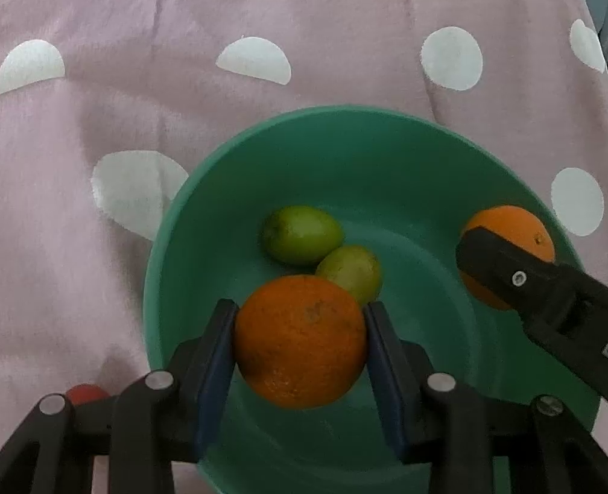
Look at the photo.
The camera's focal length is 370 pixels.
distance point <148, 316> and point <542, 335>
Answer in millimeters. about 103 mm
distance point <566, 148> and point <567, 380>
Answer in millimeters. about 264 mm
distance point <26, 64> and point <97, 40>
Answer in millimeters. about 67 mm
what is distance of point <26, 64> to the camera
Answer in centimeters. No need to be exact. about 22 cm
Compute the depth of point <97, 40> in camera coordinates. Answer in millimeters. about 243 mm
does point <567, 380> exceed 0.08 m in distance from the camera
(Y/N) Y
